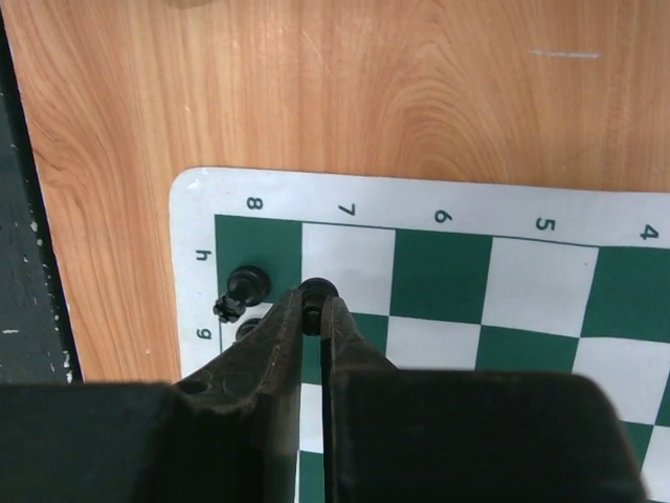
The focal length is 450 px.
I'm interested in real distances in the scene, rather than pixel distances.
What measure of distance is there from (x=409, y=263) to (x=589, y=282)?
0.068m

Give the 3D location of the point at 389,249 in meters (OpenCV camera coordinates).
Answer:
(0.022, -0.001, 0.178)

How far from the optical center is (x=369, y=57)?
0.160 m

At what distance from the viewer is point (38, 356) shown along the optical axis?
8.76 inches

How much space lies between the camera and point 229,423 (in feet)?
0.150

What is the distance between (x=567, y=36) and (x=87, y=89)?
0.593ft

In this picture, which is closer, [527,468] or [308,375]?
[527,468]

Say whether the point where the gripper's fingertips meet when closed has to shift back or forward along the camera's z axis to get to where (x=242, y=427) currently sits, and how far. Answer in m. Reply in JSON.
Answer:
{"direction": "back", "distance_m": 0.102}

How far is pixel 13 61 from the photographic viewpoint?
182mm

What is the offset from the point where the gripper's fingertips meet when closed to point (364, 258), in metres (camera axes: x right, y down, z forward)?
(0.019, -0.014, 0.032)

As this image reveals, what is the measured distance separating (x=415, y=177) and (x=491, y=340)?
7.3 centimetres

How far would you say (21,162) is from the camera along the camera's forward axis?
0.634 feet

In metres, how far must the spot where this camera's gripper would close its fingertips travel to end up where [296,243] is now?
0.041

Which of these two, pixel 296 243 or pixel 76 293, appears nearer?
pixel 296 243

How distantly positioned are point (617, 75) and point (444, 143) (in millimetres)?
60

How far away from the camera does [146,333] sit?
209 mm

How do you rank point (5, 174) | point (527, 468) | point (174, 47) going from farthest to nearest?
1. point (5, 174)
2. point (174, 47)
3. point (527, 468)

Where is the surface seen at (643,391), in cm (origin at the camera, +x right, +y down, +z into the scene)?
(12.4, 5.6, 18.0)

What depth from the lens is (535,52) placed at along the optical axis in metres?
0.152

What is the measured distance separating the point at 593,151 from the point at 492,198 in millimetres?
37

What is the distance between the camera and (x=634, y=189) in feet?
0.525

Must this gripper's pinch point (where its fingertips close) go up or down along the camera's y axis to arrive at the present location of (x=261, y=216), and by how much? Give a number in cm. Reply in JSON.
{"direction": "up", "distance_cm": 3.1}

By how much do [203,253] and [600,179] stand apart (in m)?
0.156

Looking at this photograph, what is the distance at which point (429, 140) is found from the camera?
16.5 centimetres

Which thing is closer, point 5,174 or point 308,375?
point 308,375

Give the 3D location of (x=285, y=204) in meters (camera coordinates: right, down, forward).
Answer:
(-0.020, -0.019, 0.179)

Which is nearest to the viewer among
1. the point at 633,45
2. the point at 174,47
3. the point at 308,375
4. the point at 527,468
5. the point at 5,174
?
the point at 527,468
